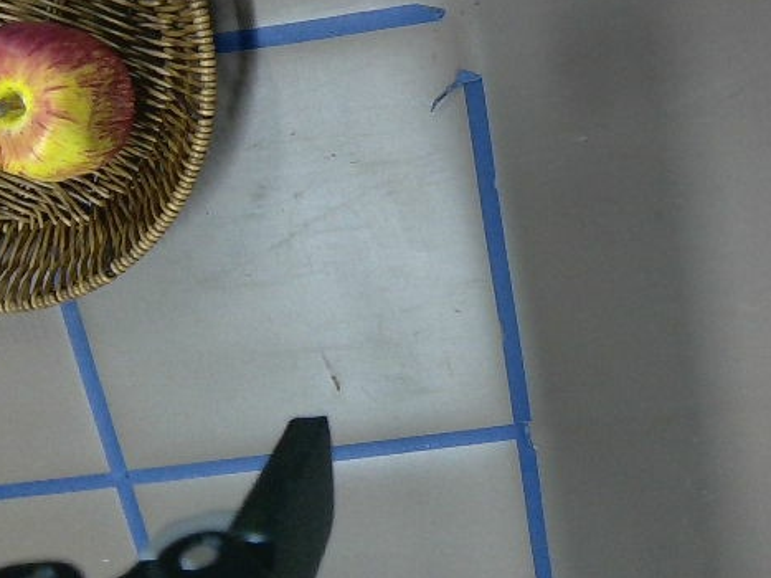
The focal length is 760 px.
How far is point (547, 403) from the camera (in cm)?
41.6
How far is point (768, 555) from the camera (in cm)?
44.2
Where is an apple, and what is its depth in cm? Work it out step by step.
Pixel: (43, 93)
Opposite edges: (43, 23), (43, 180)
Size in pixels = 180 - 23 = 157 px
Physical size ≈ 6.9 cm
Distance = focal length * physical size / size in pixels = 760 * 6.9 / 157 = 33.4 cm
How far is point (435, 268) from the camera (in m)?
0.395
